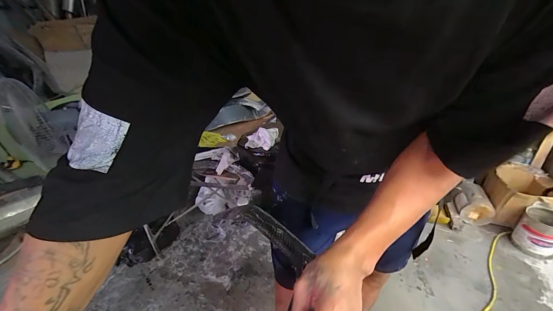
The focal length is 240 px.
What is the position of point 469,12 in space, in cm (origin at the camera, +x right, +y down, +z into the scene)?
(13.7, -10.1, 16.9)

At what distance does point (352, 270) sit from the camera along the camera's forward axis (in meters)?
0.289

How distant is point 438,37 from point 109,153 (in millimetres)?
287

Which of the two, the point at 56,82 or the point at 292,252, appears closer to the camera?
the point at 292,252

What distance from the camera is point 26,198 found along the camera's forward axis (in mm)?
1429

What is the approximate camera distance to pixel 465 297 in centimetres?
107.0

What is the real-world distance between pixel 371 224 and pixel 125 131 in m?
0.302

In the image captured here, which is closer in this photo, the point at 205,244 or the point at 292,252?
the point at 292,252

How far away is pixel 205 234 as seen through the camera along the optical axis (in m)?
1.438

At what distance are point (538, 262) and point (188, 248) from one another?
5.954ft

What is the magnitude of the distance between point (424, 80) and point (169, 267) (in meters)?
1.443

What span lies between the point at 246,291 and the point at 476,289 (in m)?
1.070

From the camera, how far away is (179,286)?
1.199 m

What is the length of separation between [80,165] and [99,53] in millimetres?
99

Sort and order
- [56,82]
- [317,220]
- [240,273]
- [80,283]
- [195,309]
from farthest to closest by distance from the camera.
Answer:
[56,82]
[240,273]
[195,309]
[317,220]
[80,283]

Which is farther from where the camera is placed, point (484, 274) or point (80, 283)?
point (484, 274)

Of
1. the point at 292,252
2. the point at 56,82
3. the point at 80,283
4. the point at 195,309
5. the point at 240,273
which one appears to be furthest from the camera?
the point at 56,82

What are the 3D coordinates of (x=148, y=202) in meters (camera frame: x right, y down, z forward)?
(-0.136, 0.050, 0.254)

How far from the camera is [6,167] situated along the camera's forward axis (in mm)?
1332

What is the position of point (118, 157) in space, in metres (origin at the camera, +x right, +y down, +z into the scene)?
(-0.142, 0.002, 0.215)

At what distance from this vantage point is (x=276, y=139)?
3.148ft

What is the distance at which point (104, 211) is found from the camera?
0.222 metres

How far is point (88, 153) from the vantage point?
8.26 inches
